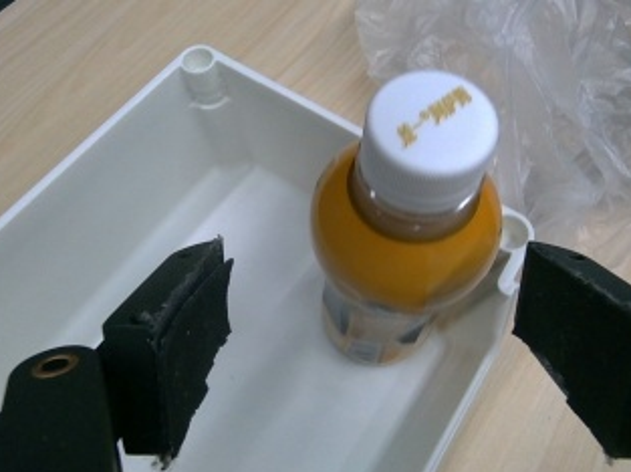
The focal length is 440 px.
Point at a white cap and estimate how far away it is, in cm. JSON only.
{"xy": [430, 122], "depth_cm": 9.5}
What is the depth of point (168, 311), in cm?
7.2
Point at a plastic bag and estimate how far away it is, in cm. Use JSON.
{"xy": [621, 79], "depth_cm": 23.2}
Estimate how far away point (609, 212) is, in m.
0.22
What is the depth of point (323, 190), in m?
0.13
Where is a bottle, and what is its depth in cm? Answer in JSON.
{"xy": [404, 204], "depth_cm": 10.3}
